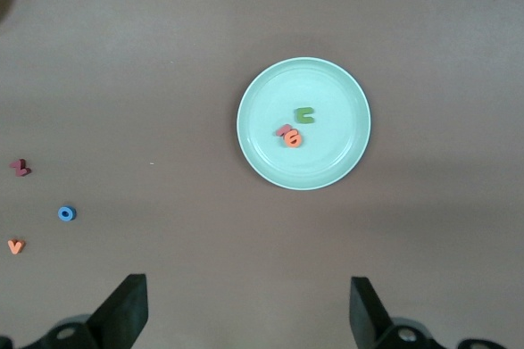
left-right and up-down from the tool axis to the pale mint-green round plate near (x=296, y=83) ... Right 4.8cm, up 13.0cm.
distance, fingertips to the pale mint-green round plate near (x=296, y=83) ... 39.7cm.
